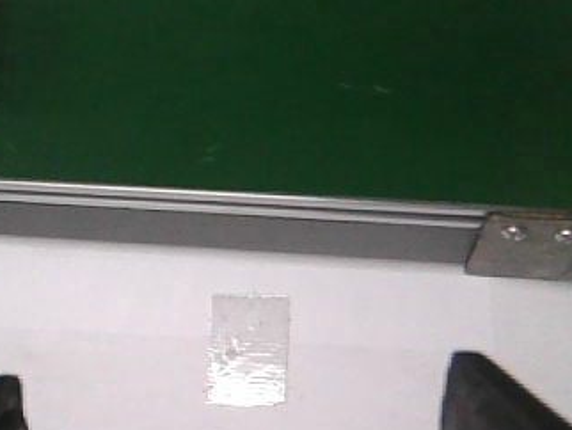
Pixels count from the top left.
Q1. Estimate how far from the lens the point at <347, 395> is. [cm] Round it.
A1. around 33 cm

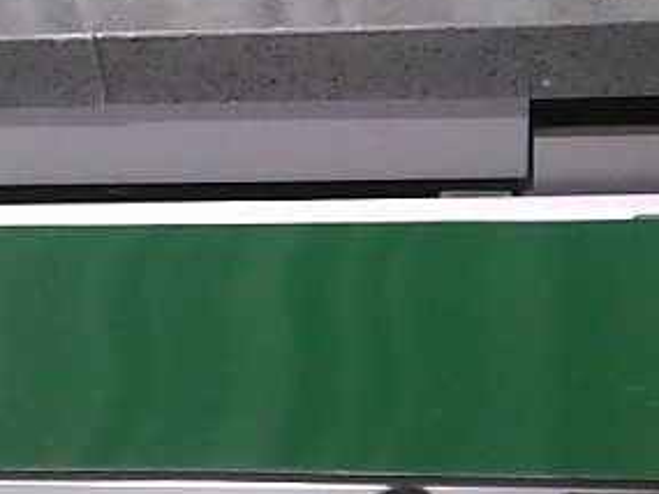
Q2. Estimate how far from the lens the point at <405, 453> is. [cm] Round it.
A2. around 30 cm

